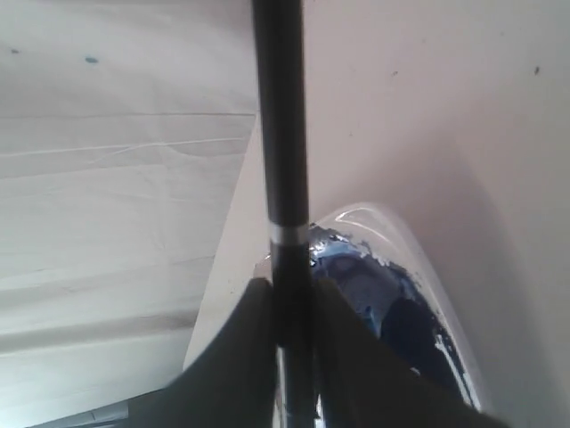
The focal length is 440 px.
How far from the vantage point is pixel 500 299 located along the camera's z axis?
16.2 cm

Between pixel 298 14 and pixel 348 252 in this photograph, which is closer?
pixel 298 14

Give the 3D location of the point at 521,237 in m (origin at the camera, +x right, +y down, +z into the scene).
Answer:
(0.082, 0.015, 0.153)

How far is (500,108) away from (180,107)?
418mm

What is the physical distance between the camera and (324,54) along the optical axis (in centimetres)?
29.1

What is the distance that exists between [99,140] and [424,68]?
0.439m

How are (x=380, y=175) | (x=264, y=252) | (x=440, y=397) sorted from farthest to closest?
(x=264, y=252) → (x=380, y=175) → (x=440, y=397)

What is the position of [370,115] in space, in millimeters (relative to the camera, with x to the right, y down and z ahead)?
(47, -43, 241)

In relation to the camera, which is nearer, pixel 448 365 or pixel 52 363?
pixel 448 365

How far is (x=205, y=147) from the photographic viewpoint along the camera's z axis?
596 mm

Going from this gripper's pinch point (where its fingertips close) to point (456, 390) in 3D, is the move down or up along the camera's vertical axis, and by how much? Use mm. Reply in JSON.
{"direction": "down", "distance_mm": 40}

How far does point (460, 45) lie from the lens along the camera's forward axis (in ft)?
0.576

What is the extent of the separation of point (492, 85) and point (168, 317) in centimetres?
117.4

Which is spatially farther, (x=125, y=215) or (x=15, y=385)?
(x=15, y=385)

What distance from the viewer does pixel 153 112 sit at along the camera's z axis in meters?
0.515

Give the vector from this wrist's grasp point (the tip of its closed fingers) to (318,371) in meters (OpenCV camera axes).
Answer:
(0.007, 0.008, -0.015)

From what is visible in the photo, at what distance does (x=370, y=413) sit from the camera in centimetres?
6.1

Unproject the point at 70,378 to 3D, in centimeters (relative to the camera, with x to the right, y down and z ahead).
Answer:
(-70.5, 60.9, 146.6)

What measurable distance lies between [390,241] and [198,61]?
1.116 feet

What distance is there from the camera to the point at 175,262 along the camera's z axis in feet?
2.946

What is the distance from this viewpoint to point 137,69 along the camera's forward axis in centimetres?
45.6

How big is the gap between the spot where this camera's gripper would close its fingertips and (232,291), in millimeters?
462

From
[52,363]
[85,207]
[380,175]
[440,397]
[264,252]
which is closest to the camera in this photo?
[440,397]

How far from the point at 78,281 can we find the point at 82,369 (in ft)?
2.387

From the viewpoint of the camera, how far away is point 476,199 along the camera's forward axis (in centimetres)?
17.1

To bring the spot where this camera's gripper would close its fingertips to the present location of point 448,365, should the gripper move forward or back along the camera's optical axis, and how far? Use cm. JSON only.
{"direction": "forward", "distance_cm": 5.0}

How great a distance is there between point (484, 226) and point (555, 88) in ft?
0.179
